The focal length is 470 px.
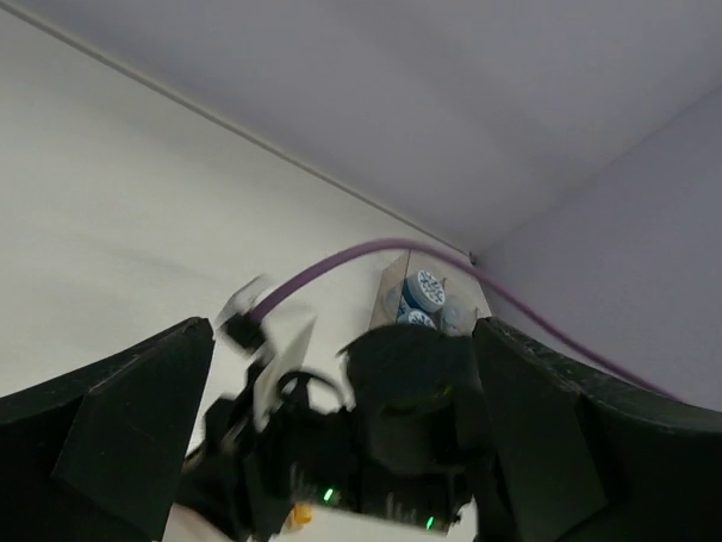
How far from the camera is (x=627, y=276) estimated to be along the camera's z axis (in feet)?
2.72

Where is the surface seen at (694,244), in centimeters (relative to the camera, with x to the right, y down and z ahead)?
(55.1, -4.3, 76.6)

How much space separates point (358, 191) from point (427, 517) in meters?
0.66

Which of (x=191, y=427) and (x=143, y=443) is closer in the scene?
(x=143, y=443)

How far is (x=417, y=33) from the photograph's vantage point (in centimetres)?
64.9

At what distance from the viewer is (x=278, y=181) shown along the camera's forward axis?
68.7 centimetres

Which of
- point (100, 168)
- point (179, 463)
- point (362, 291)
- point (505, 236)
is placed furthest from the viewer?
point (505, 236)

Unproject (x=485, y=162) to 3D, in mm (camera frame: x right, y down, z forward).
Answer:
(230, -200, 864)

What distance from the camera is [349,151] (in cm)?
79.0

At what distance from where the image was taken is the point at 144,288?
0.43 metres

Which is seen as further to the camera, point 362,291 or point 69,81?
point 362,291

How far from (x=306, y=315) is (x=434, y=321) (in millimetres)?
408

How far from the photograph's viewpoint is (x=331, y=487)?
26.0cm

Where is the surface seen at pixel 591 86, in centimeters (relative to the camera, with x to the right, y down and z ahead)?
(38.2, -30.6, 77.0)

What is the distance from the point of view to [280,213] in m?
0.65

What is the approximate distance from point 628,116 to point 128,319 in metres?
0.87

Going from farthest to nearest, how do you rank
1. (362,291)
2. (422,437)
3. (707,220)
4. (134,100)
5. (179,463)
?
(707,220) → (362,291) → (134,100) → (422,437) → (179,463)

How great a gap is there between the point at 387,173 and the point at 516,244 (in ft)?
1.20

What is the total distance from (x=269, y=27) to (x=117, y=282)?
0.39 metres

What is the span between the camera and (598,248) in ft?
2.90

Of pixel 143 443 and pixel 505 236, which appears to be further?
pixel 505 236

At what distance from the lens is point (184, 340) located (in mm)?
127

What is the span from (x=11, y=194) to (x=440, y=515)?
0.42 metres
